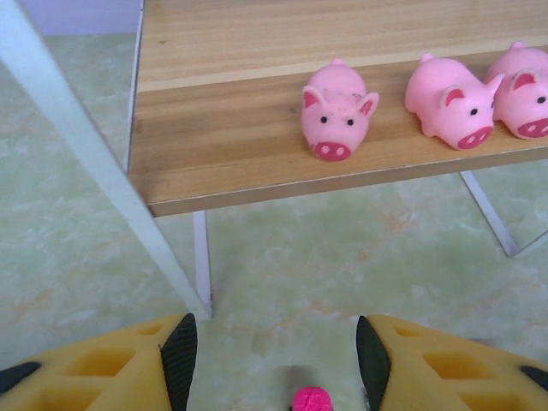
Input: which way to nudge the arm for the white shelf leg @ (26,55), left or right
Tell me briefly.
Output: Left, judging by the image.
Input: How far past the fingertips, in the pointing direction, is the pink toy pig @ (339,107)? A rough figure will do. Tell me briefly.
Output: Around 77 mm to go.
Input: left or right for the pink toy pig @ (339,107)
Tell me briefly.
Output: Right!
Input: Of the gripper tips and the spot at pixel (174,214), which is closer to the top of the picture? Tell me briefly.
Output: The spot at pixel (174,214) is nearer the top of the picture than the gripper tips.
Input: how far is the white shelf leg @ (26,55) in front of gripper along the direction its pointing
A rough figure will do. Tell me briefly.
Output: 19 mm or so.
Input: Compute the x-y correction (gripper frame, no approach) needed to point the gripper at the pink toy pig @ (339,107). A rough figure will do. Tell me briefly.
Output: Go 25 mm right and 39 mm up.
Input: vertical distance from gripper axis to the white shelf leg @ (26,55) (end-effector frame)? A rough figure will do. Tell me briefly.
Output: Nudge it 65 mm up.
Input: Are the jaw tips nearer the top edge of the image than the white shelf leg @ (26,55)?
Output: No.
